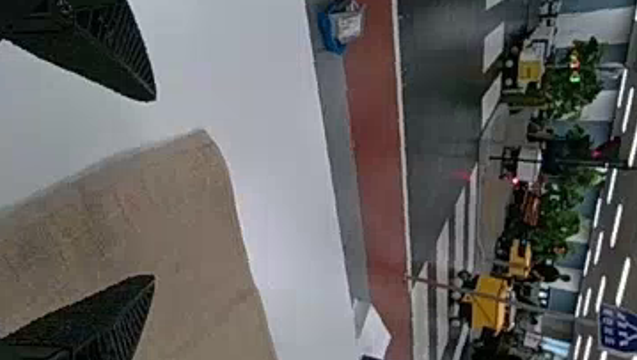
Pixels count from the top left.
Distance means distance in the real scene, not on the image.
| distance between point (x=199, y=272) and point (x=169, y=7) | 0.9 ft |
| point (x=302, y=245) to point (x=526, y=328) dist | 30.9 ft |
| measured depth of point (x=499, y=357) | 27.2 ft |
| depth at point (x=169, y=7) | 1.2 ft |
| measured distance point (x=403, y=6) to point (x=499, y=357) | 26.4 ft |
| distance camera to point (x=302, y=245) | 1.9 ft |
